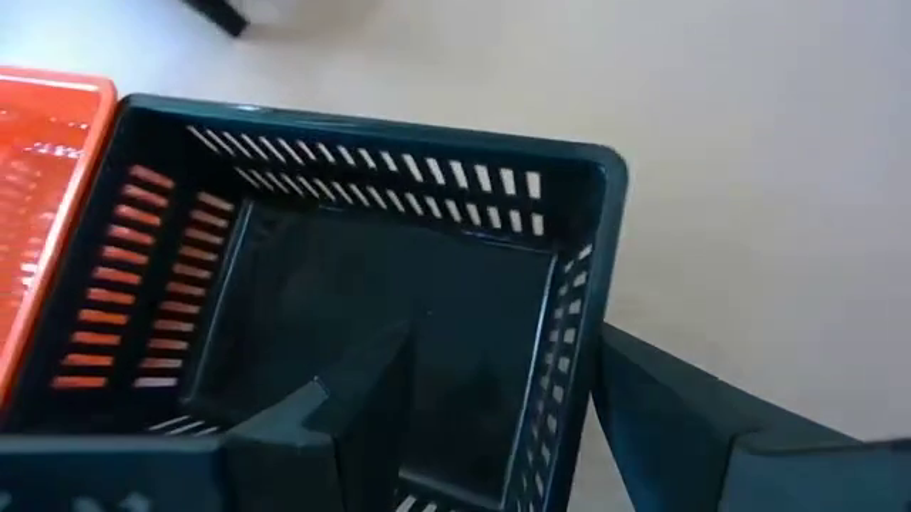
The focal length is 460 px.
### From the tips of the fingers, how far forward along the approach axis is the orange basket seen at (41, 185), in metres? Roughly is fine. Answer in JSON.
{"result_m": 0.12}

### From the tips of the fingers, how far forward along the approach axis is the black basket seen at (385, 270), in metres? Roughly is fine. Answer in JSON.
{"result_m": 0.06}

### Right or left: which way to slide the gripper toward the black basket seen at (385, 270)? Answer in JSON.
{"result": "left"}

